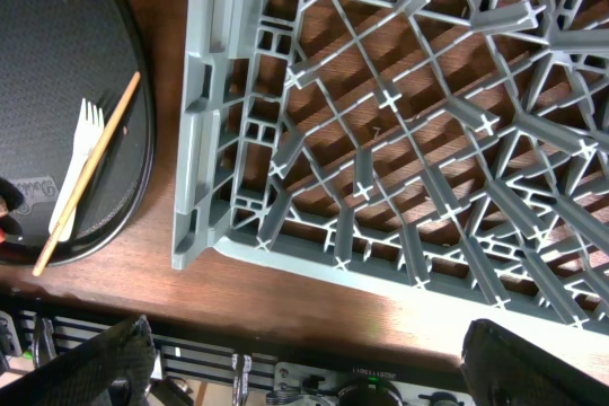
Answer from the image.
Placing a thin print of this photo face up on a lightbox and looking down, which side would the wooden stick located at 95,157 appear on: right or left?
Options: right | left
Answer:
left
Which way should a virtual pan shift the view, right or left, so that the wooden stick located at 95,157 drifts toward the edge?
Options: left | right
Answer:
right
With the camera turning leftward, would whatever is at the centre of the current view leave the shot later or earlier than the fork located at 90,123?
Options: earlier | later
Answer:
earlier
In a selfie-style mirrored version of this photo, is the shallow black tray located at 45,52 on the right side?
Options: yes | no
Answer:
yes
